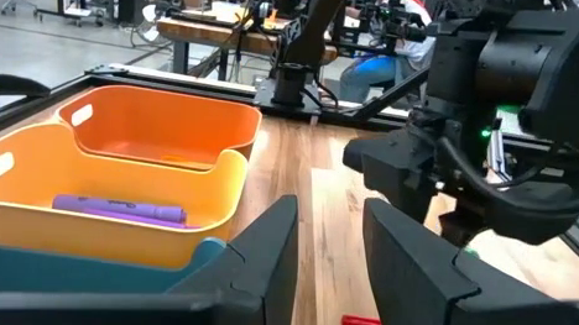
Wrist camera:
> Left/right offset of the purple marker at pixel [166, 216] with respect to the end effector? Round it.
I'd say 14 cm left.
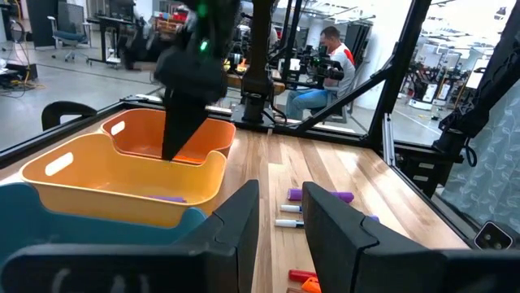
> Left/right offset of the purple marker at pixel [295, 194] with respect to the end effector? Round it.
I'd say 5 cm right.
